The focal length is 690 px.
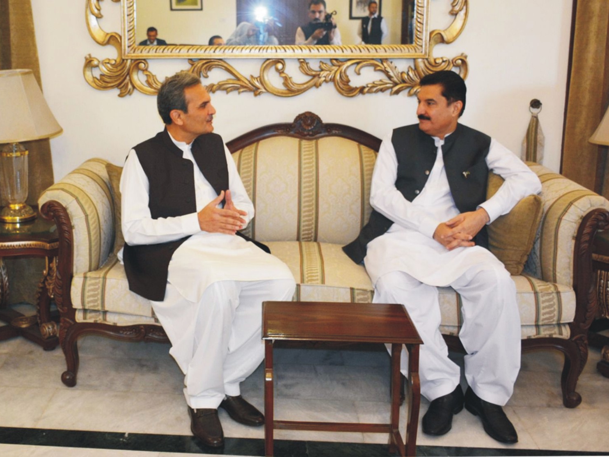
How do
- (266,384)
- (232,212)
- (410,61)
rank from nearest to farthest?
(266,384), (232,212), (410,61)

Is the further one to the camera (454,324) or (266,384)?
(454,324)

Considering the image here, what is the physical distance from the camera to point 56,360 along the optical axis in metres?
3.15

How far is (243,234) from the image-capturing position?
315cm

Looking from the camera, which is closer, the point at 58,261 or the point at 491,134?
the point at 58,261

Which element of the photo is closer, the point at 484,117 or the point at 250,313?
the point at 250,313

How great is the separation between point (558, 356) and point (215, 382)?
68.0 inches

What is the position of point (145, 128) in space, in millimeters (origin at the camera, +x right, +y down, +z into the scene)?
(-840, -530, 3627)

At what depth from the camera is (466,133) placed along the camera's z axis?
10.1 ft

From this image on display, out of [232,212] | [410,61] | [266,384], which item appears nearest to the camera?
[266,384]

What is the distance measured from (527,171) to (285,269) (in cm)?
116

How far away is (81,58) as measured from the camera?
354 cm

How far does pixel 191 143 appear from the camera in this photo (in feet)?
9.47

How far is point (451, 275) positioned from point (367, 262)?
15.6 inches

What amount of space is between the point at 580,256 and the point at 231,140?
175cm

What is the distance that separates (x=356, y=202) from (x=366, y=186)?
91mm

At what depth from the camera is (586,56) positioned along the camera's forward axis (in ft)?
11.1

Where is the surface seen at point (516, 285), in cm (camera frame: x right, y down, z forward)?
(86, 23, 278)

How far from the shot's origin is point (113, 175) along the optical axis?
10.3 feet

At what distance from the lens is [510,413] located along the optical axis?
9.11ft

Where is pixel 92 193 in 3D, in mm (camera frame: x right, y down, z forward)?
(-916, -153, 2964)

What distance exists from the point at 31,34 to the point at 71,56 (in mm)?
216

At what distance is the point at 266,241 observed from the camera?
3.41m
